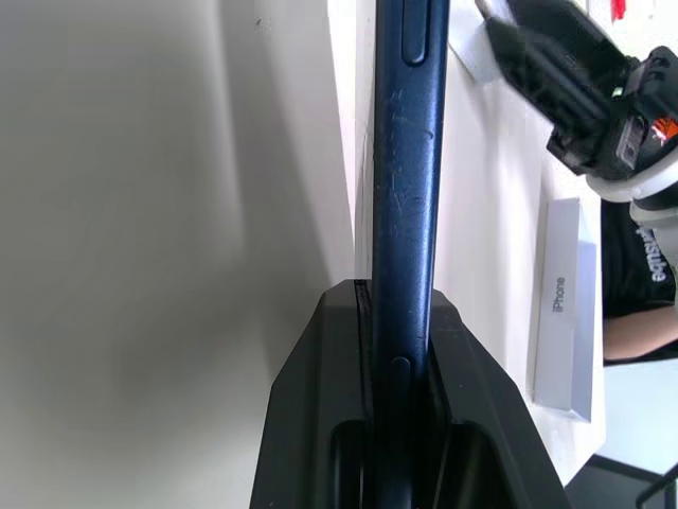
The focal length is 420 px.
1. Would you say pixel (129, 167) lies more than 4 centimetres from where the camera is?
Yes
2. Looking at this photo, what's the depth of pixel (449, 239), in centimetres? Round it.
23 centimetres
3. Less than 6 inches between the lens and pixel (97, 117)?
Yes
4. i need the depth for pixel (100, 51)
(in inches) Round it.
4 inches
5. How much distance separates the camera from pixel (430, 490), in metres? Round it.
0.06 metres
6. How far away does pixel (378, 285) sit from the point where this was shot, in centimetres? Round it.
6 centimetres
